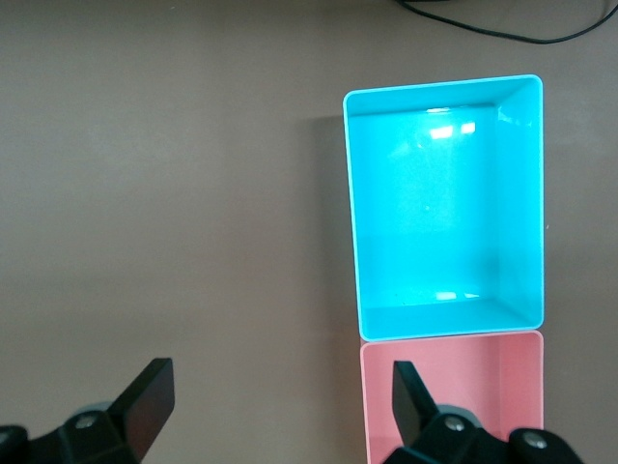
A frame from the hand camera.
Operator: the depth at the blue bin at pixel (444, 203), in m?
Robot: Approximately 0.568 m.
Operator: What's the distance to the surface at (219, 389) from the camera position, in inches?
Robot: Approximately 24.2 in.
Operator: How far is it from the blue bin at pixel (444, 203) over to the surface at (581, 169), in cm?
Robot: Approximately 20.9 cm.
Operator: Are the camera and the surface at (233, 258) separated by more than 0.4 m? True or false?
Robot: True.
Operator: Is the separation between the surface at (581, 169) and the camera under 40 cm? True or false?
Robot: False.
